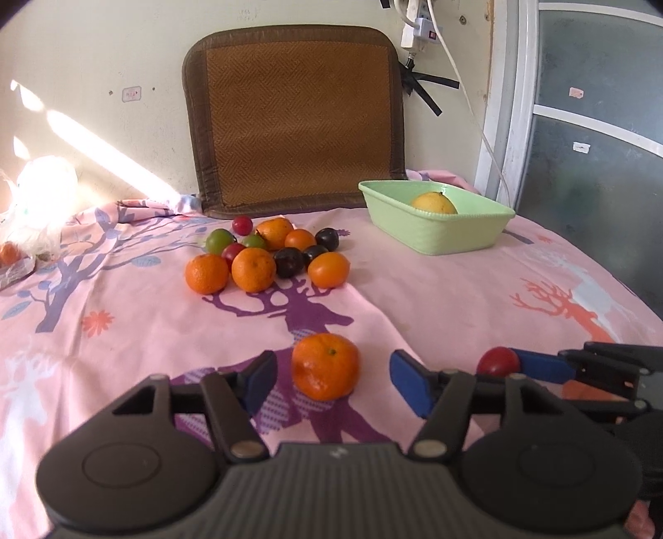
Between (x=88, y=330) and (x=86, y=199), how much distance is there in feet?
1.194

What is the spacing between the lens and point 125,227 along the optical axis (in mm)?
377

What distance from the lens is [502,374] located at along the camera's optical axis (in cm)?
16.4

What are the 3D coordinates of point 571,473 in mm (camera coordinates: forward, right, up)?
(41, 48, -39)

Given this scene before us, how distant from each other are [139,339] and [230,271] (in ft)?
0.340

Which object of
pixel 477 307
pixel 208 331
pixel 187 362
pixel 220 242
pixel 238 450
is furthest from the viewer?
pixel 220 242

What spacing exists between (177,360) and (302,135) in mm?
433

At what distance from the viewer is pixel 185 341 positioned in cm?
19.5

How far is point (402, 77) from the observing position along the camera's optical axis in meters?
0.498

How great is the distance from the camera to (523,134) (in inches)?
21.56

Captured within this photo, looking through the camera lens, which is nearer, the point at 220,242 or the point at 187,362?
the point at 187,362

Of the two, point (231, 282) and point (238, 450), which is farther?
point (231, 282)

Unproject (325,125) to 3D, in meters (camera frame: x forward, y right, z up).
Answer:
(0.487, -0.022, 0.279)

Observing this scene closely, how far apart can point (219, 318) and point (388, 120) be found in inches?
19.26

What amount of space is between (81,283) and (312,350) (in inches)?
10.69

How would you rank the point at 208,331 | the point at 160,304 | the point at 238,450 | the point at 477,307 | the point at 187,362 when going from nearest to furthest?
the point at 238,450 → the point at 187,362 → the point at 208,331 → the point at 160,304 → the point at 477,307

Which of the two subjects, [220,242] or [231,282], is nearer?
[231,282]

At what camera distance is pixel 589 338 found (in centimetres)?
22.7

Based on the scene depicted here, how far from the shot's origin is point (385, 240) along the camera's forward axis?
370 mm

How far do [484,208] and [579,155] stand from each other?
31.7 centimetres

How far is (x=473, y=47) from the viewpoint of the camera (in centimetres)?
51.2

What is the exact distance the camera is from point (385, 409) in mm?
164

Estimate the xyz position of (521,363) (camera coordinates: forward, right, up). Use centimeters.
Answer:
(17.0, 11.8, -5.1)
